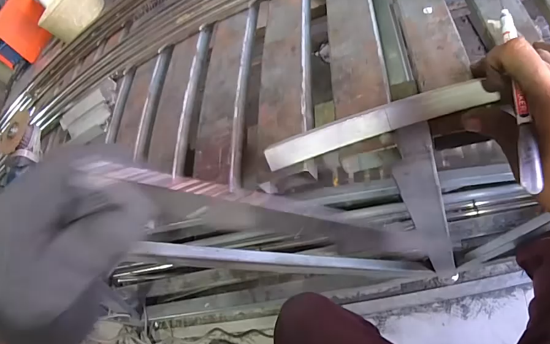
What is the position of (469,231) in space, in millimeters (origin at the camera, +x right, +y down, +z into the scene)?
(478, 141, 835)

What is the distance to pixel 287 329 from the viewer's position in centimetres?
65.2

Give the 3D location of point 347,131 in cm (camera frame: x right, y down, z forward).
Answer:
(5.6, -3.3, 29.5)

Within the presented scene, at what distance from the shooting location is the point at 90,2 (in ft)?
2.53

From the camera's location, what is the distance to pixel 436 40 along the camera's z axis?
1.012 ft

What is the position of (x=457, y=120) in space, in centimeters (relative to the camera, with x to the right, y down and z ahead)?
(13.1, -4.2, 25.4)

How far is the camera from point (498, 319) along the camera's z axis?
0.87m

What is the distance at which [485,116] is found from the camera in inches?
9.39

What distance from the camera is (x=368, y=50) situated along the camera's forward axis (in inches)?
13.34

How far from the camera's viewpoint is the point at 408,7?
0.35 metres

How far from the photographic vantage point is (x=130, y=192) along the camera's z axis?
166mm

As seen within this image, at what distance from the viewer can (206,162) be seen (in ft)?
1.21
